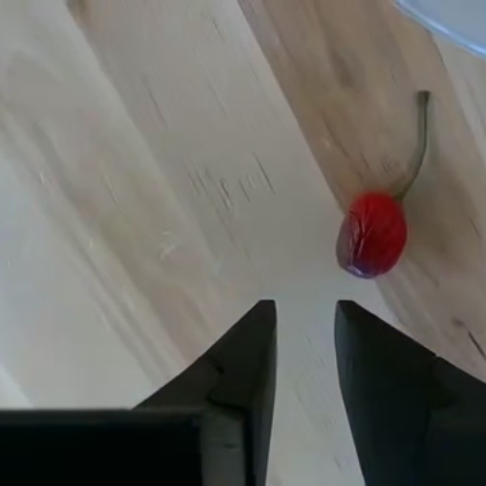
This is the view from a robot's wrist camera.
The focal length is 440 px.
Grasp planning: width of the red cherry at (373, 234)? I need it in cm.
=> 2.0 cm or so.
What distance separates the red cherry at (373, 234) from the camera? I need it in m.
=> The red cherry at (373, 234) sits about 0.128 m away.
